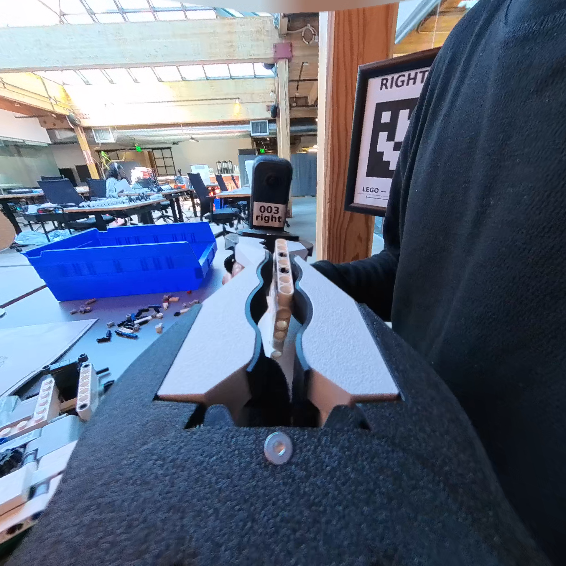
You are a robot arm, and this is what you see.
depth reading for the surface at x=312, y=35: 407.0 centimeters
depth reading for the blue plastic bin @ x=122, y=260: 43.1 centimeters
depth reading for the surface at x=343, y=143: 70.7 centimeters
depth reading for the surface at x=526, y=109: 14.8 centimeters
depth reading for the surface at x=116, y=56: 401.3 centimeters
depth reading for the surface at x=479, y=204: 18.0 centimeters
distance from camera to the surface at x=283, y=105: 437.8 centimeters
